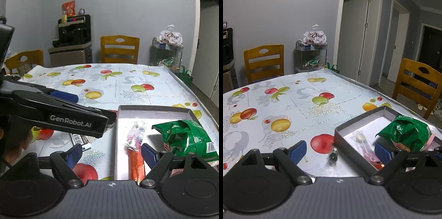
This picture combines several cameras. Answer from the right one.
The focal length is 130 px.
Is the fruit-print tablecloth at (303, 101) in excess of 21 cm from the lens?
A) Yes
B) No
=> A) Yes
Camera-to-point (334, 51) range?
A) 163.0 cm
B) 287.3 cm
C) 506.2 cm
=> A) 163.0 cm
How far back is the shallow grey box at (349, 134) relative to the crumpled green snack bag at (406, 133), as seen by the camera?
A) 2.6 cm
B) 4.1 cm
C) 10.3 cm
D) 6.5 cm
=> D) 6.5 cm
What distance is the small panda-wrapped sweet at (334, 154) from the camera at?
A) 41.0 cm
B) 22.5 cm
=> B) 22.5 cm
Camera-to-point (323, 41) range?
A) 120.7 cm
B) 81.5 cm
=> A) 120.7 cm
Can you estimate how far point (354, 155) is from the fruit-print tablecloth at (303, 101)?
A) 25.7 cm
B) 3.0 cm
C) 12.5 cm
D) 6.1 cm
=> A) 25.7 cm
